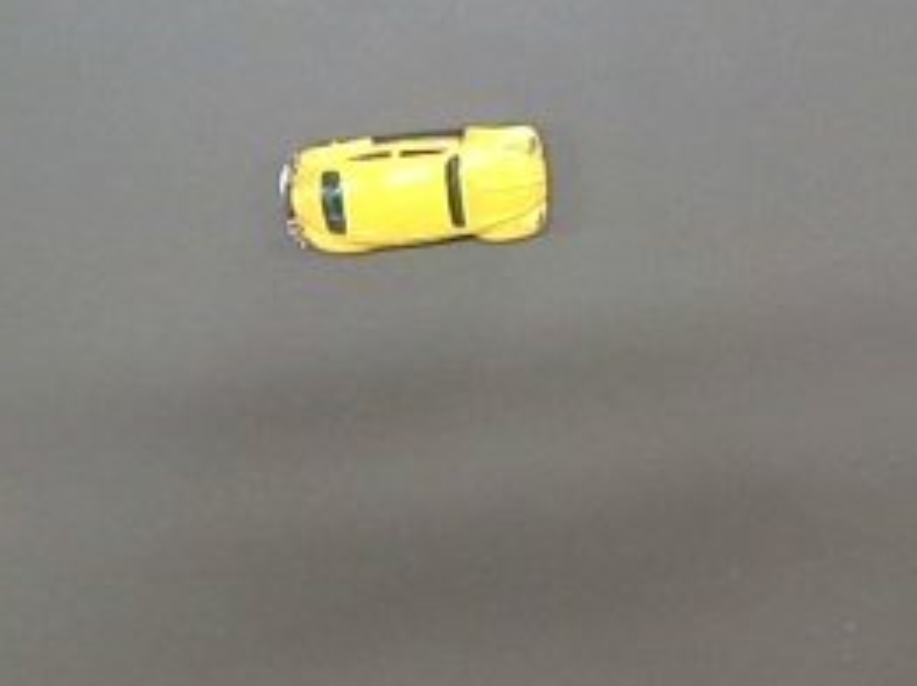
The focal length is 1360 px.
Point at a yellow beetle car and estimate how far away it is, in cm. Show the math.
Location: (442, 183)
Opposite edges: (285, 201), (547, 179)
Apparent size = √((547 − 285)² + (201 − 179)²) = 263 px
Real size ≈ 10.8 cm
Depth = focal length × real size ÷ apparent size = 1360 × 10.8 ÷ 263 = 55.8 cm
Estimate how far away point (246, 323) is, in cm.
58.9
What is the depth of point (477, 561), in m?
0.62
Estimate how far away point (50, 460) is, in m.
0.60
